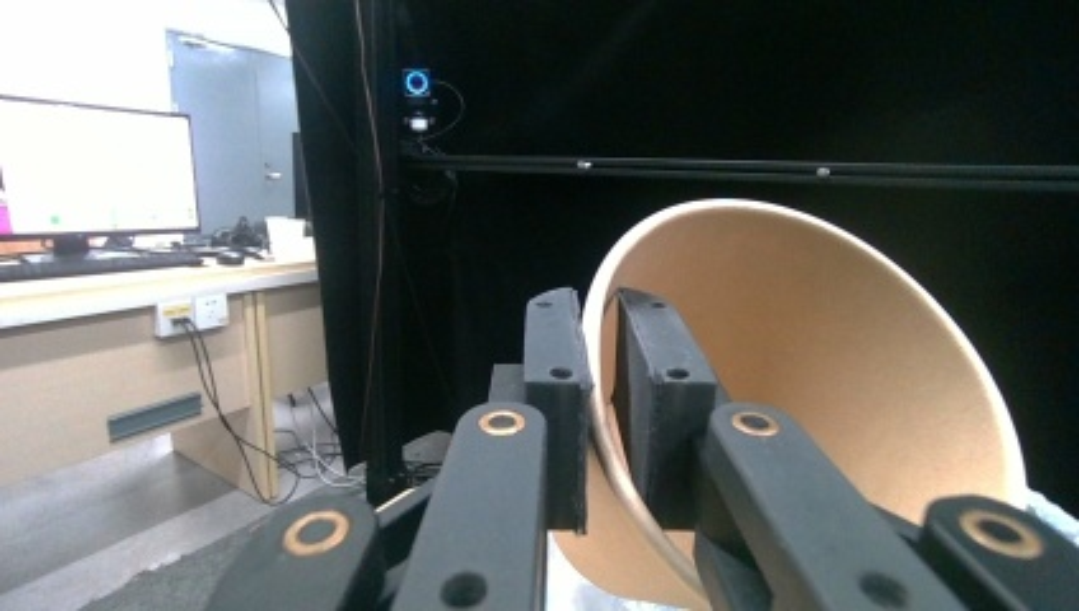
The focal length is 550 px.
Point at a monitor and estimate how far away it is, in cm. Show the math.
Location: (95, 159)
Edges: (99, 108), (99, 235)
Apparent size = 235 − 108 = 127 px
Actual size ≈ 34.5 cm
Depth = focal length × actual size ÷ apparent size = 550 × 34.5 ÷ 127 = 149.4 cm
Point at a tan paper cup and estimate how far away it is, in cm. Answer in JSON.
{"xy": [830, 339], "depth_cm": 17.1}
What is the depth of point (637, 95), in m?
1.214
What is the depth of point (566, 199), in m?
1.360
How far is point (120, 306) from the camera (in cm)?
130.4
